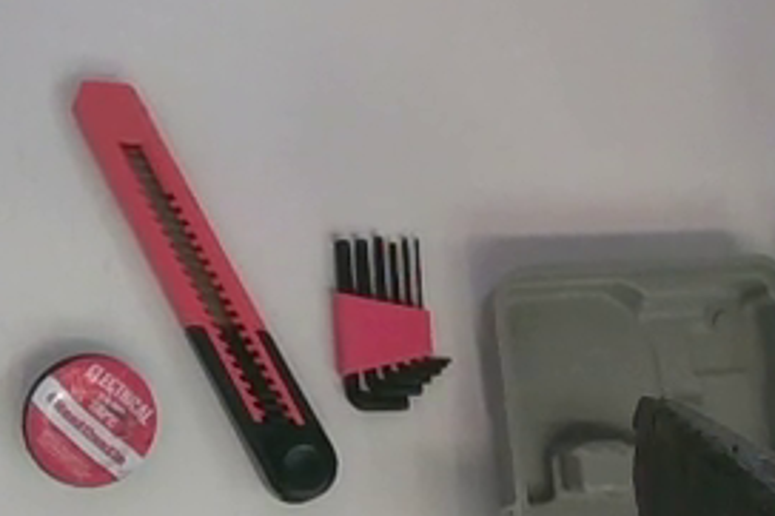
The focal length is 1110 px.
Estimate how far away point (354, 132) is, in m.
0.408
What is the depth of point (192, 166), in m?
0.391
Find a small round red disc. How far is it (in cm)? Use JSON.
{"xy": [92, 414], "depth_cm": 35.6}
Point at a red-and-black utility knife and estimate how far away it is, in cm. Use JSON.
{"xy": [274, 423], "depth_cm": 36.4}
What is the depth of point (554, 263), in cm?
39.4
